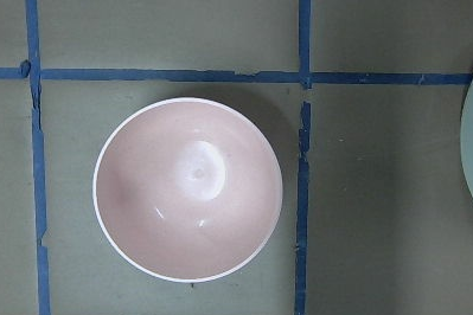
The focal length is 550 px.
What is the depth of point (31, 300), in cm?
51.1
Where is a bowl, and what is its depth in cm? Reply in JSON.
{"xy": [190, 188], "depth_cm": 49.2}
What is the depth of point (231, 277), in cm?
51.3
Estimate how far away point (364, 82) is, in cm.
49.0
